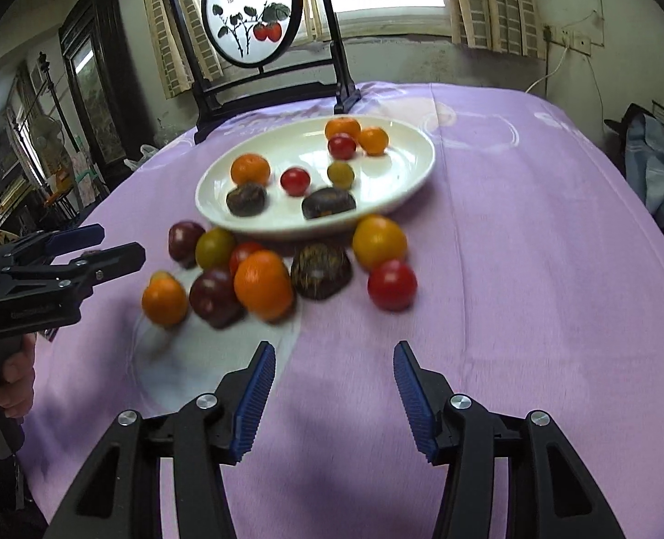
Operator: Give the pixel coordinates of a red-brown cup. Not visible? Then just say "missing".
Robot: missing
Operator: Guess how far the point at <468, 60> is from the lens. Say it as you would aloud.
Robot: seventy-five centimetres
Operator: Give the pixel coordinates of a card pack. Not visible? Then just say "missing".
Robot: missing
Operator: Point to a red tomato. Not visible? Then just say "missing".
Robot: <392, 284>
